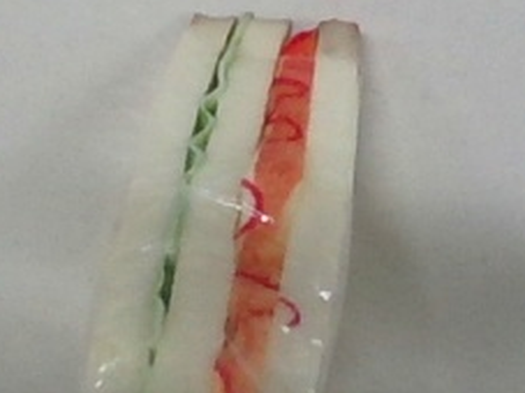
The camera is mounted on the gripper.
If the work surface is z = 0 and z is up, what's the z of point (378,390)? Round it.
0.00 m
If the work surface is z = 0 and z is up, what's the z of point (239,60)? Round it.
0.02 m
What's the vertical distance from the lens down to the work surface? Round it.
0.25 m
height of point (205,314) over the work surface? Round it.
0.07 m
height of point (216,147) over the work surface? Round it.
0.05 m
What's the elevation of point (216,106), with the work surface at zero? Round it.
0.04 m
